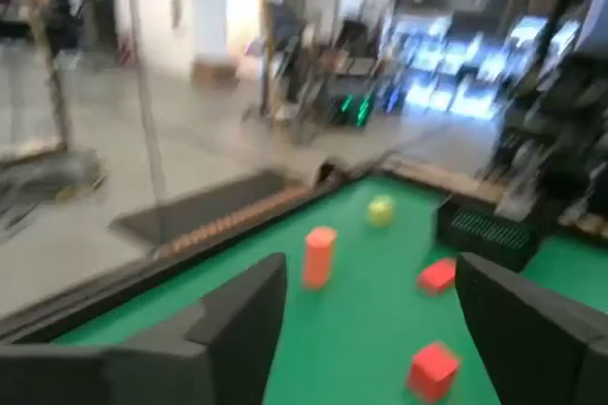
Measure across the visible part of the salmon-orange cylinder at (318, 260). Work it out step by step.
Physical size ~ 7.1 cm
Edge pixels: (317, 288), (321, 228)
Size in the image = sqrt((321 - 317)**2 + (288 - 228)**2) = 60 px
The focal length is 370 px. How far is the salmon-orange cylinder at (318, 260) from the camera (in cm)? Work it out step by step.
Distance = focal length * physical size / size in the image = 370 * 7.1 / 60 = 43.8 cm
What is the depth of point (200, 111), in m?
4.678
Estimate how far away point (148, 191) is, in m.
2.469
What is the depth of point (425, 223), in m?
0.633
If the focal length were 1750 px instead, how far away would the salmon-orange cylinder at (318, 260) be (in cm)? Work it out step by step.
Distance = focal length * physical size / size in the image = 1750 * 7.1 / 60 = 207.1 cm
